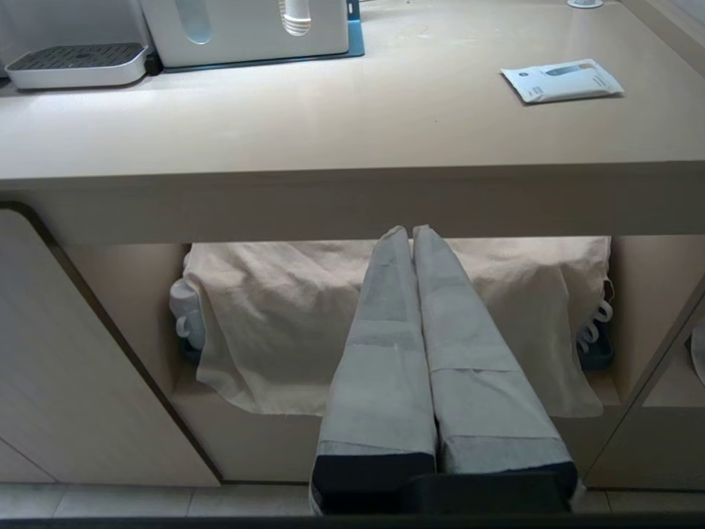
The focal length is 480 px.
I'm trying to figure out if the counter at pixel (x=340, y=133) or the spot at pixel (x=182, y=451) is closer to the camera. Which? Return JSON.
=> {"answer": "counter at pixel (x=340, y=133)"}
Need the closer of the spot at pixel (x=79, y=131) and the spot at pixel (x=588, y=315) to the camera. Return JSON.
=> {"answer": "spot at pixel (x=79, y=131)"}
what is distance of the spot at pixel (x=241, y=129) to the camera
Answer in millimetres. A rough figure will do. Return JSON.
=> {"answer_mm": 559}
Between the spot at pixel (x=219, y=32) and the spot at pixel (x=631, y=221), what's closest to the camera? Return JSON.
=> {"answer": "spot at pixel (x=631, y=221)"}
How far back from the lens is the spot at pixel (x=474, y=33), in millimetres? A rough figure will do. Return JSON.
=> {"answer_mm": 724}
